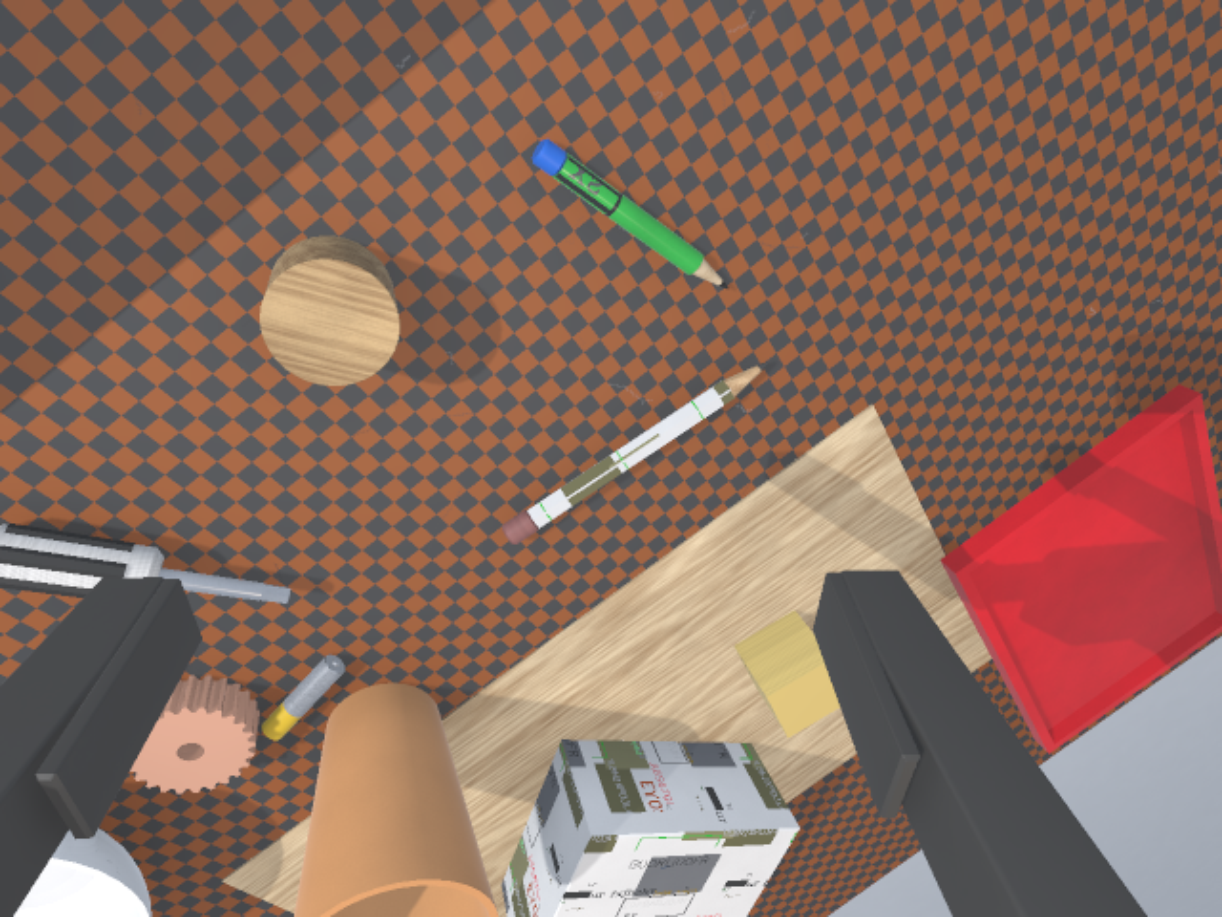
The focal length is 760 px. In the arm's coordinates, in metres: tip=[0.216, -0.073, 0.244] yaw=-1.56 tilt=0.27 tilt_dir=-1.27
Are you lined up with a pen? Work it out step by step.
Pen: at (623, 211)
Where the gripper would land: (418, 288)
Error right in the image ≈ 0.072 m
Error up in the image ≈ 0.025 m
Image right, in the arm's axes = (cos(yaw), sin(yaw)) = (cos(-1.56), sin(-1.56)) = (0.011, -1.000)
Image up, in the arm's axes = (-sin(yaw), cos(yaw)) = (1.000, 0.011)
Move = error right × image right + error up × image up = 0.072 × (0.011, -1.000) + 0.025 × (1.000, 0.011) = (0.026, -0.072) m
New position = tip + move = (0.216, -0.073) + (0.026, -0.072) = (0.242, -0.145) m
Length of the move = √(0.026² + (-0.072)²) = 0.077 m
Lined up (within 0.02 m)? 0.077 ≥ 0.02, so no
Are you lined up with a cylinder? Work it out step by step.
Cylinder: at (331, 312)
Where the gripper would land: (418, 288)
Error right in the image ≈ -0.029 m
Error up in the image ≈ 0.003 m
Image right, in the arm's axes = (cos(yaw), sin(yaw)) = (cos(-1.56), sin(-1.56)) = (0.011, -1.000)
Image up, in the arm's axes = (-sin(yaw), cos(yaw)) = (1.000, 0.011)
Move = error right × image right + error up × image up = -0.029 × (0.011, -1.000) + 0.003 × (1.000, 0.011) = (0.003, 0.029) m
New position = tip + move = (0.216, -0.073) + (0.003, 0.029) = (0.219, -0.044) m
Length of the move = √(0.003² + 0.029²) = 0.029 m
Lined up (within 0.02 m)? 0.029 ≥ 0.02, so no
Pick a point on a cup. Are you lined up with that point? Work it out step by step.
Cup: at (390, 816)
Where the gripper would land: (418, 288)
Error right in the image ≈ -0.033 m
Error up in the image ≈ -0.172 m
Image right, in the arm's axes = (cos(yaw), sin(yaw)) = (cos(-1.56), sin(-1.56)) = (0.011, -1.000)
Image up, in the arm's axes = (-sin(yaw), cos(yaw)) = (1.000, 0.011)
Move = error right × image right + error up × image up = -0.033 × (0.011, -1.000) + (-0.172) × (1.000, 0.011) = (-0.172, 0.031) m
New position = tip + move = (0.216, -0.073) + (-0.172, 0.031) = (0.044, -0.042) m
Length of the move = √((-0.172)² + 0.031²) = 0.175 m
Lined up (within 0.02 m)? 0.175 ≥ 0.02, so no
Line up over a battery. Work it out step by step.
Battery: at (302, 698)
Where the gripper would land: (418, 288)
Error right in the image ≈ -0.066 m
Error up in the image ≈ -0.170 m
Image right, in the arm's axes = (cos(yaw), sin(yaw)) = (cos(-1.56), sin(-1.56)) = (0.011, -1.000)
Image up, in the arm's axes = (-sin(yaw), cos(yaw)) = (1.000, 0.011)
Move = error right × image right + error up × image up = -0.066 × (0.011, -1.000) + (-0.170) × (1.000, 0.011) = (-0.171, 0.064) m
New position = tip + move = (0.216, -0.073) + (-0.171, 0.064) = (0.045, -0.009) m
Length of the move = √((-0.171)² + 0.064²) = 0.183 m
Lined up before moving (within 0.02 m)? 0.183 ≥ 0.02, so no
